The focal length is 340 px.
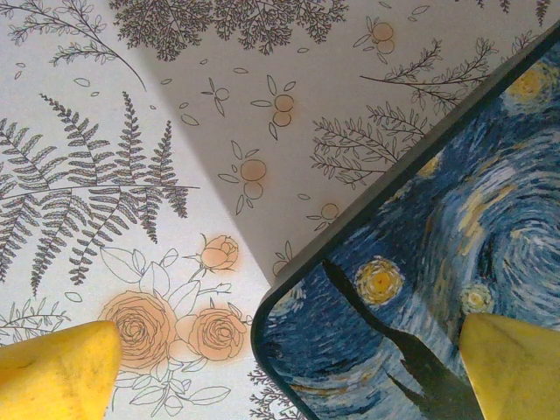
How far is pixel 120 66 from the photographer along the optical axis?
17.4 centimetres

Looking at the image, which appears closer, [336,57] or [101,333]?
[101,333]

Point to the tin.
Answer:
[437,254]

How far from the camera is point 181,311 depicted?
0.170 metres

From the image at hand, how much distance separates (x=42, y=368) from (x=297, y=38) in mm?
168

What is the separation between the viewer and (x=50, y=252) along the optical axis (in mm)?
172

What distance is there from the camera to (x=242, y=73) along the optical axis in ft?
0.566

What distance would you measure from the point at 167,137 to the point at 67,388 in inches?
4.93

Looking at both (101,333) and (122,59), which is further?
(122,59)

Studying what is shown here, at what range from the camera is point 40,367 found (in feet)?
0.222

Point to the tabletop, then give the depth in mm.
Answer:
(263,87), 172 mm

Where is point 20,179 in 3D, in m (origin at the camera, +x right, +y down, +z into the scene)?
(-0.135, -0.016, 0.174)

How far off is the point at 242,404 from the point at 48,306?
110mm

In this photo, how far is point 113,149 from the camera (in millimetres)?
173

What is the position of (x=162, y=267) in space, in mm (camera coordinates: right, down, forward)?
(-61, 28, 171)

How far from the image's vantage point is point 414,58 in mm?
170

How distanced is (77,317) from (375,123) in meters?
0.179

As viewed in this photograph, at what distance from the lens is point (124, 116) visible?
6.83 inches

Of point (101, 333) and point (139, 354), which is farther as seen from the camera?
point (139, 354)
